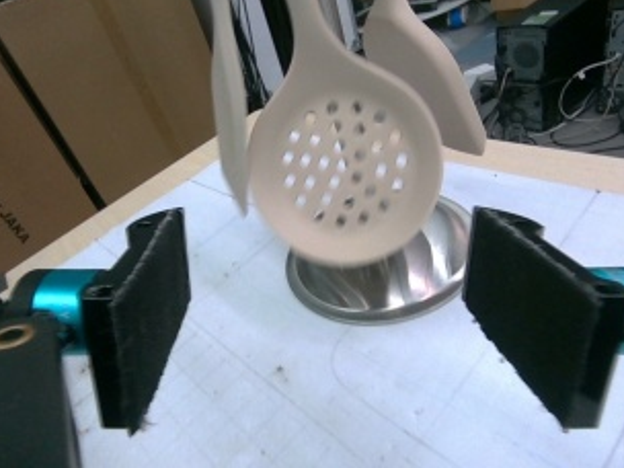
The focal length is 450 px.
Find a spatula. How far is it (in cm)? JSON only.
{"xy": [407, 50], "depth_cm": 24.8}
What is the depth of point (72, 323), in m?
0.074
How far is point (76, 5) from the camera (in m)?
1.642
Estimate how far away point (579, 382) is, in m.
0.069
